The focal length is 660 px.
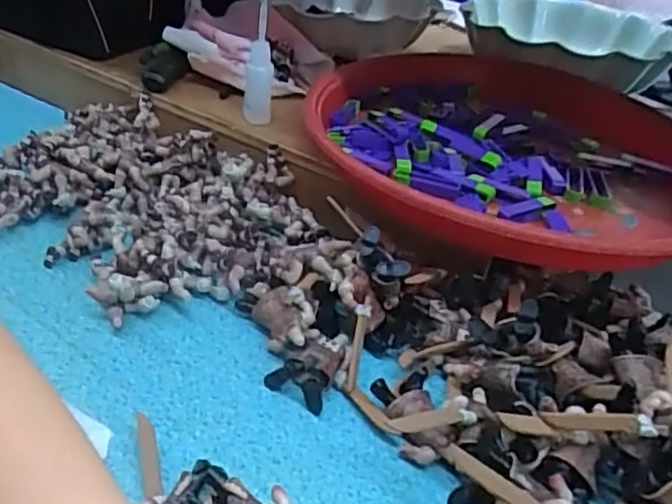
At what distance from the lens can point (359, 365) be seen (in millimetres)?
409

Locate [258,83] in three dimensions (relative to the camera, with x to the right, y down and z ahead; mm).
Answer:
(-65, -138, 524)

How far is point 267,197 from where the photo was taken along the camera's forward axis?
1.683ft

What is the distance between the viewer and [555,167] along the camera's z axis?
1.723 feet

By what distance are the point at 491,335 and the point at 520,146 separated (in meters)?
0.202

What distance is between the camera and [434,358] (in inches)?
16.63

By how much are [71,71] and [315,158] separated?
28.2 centimetres

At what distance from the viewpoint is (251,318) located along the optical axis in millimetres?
438

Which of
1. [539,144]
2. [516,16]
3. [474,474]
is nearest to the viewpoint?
[474,474]

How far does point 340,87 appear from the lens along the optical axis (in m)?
0.583

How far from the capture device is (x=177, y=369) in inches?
15.60

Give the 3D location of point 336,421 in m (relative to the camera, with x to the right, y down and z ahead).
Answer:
(-0.001, 0.096, 0.382)

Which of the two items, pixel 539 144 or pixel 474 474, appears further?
pixel 539 144

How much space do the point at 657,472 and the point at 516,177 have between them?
220 millimetres

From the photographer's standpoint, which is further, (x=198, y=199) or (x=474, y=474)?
(x=198, y=199)

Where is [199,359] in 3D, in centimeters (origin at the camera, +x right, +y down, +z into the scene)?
(-8.6, 6.6, 40.5)

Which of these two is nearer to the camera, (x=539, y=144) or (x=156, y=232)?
(x=156, y=232)

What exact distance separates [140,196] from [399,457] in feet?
0.908

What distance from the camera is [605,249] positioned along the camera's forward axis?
39.5cm

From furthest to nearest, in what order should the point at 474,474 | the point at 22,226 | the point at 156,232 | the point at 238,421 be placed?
the point at 22,226 > the point at 156,232 > the point at 238,421 > the point at 474,474

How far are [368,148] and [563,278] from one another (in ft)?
0.561

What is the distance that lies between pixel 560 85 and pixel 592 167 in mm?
103

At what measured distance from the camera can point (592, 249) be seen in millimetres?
394
